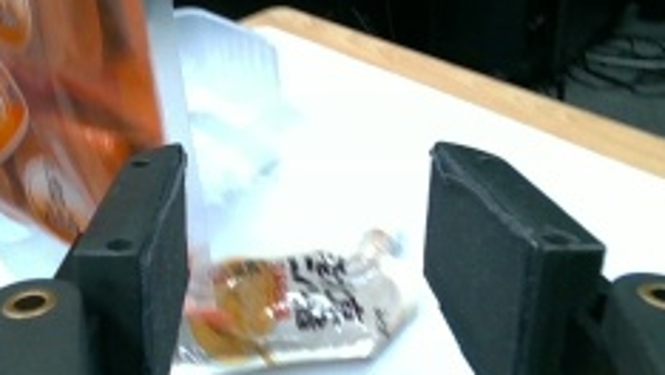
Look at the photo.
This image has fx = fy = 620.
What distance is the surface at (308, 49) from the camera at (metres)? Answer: 0.635m
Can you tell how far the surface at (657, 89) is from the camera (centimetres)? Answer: 184.2cm
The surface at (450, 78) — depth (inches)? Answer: 23.4in
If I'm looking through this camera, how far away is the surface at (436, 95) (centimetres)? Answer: 54.1cm
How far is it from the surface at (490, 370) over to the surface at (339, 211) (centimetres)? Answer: 34.0cm
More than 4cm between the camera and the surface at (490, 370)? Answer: yes
